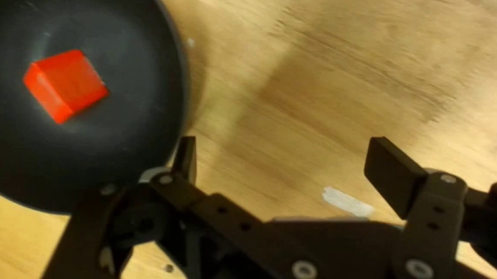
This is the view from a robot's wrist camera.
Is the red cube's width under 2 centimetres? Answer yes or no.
no
